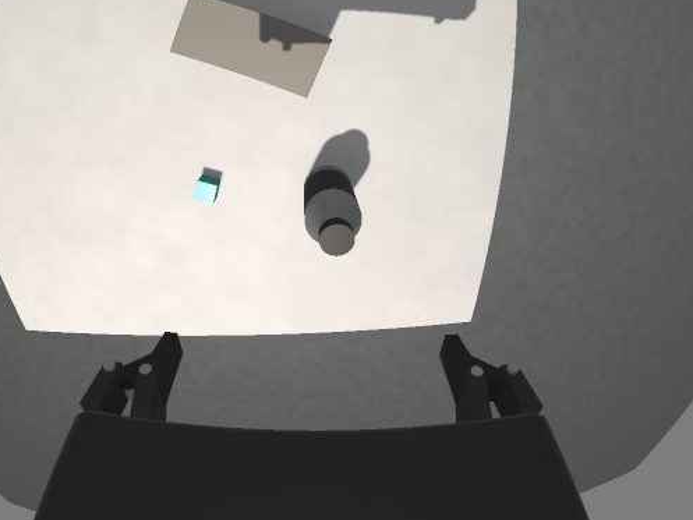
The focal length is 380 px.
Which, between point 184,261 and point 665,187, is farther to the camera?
point 665,187

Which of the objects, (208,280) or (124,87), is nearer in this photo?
(124,87)

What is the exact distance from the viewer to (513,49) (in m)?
0.361

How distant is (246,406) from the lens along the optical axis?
6.621 feet

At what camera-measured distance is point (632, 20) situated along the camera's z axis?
1.126m

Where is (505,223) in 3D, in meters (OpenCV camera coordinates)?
(0.697, -0.155, 1.581)

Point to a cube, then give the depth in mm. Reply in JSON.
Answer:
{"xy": [207, 188], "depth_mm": 387}

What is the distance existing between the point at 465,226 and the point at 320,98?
0.781ft

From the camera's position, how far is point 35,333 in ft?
5.354

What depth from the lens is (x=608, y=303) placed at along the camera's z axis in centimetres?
194.4

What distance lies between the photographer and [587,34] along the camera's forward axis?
45.92 inches

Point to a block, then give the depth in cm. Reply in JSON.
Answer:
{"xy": [250, 43], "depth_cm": 27.3}

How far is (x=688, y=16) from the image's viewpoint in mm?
1090

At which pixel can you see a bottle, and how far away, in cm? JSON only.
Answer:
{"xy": [331, 209], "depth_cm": 32.8}

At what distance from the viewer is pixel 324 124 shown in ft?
1.276

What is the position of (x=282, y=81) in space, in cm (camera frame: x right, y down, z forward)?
(-5.2, -14.9, 29.4)

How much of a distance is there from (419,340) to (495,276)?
0.494 metres

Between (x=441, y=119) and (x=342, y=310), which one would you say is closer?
(x=441, y=119)

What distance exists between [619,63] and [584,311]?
136.6 cm

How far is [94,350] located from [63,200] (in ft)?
5.773
